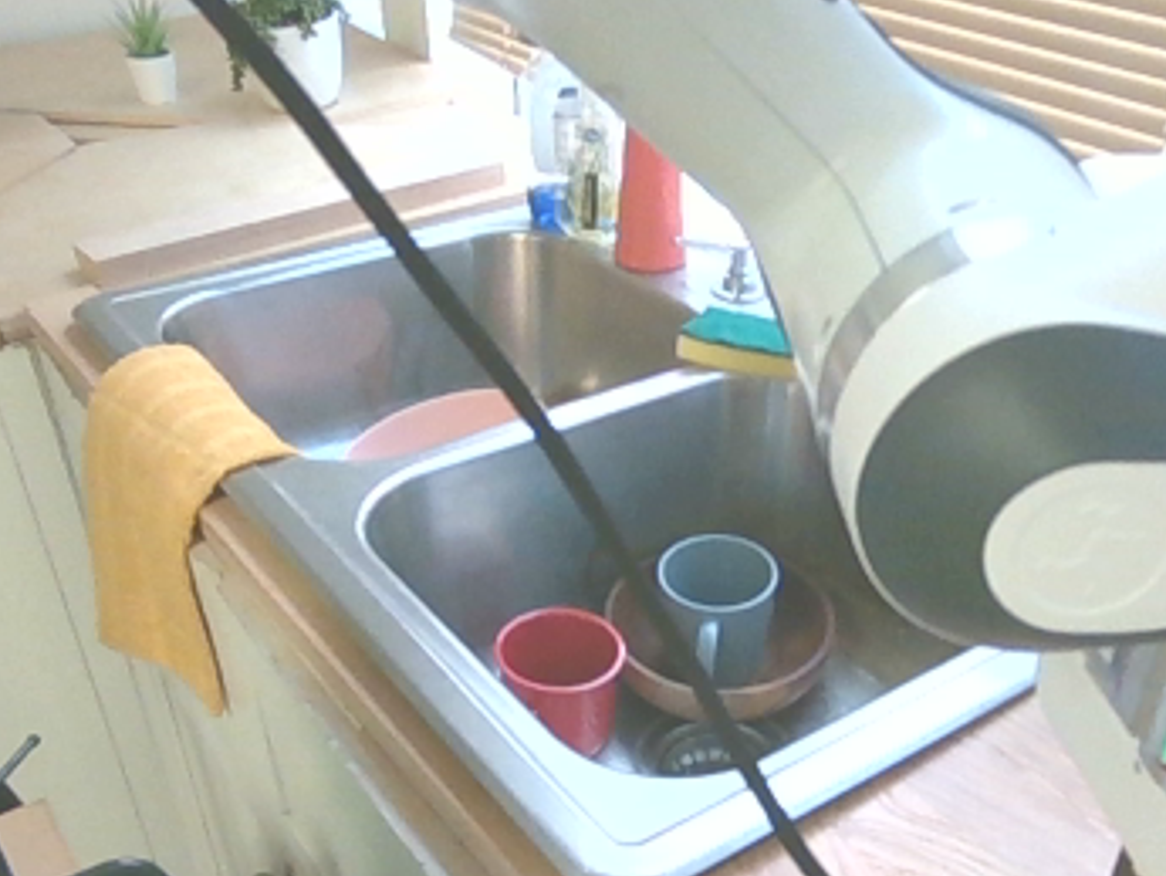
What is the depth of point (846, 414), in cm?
32.1
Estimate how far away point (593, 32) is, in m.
0.327
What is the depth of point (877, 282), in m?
0.331
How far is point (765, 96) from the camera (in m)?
0.348
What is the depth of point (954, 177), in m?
0.347
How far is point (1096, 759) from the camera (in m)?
0.467
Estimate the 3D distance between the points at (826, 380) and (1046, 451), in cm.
8.1
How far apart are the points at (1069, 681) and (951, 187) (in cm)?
20.7
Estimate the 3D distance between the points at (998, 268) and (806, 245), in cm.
8.5
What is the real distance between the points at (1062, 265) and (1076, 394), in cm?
3.6
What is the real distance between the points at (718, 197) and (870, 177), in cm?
4.3
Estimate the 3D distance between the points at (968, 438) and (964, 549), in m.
0.025
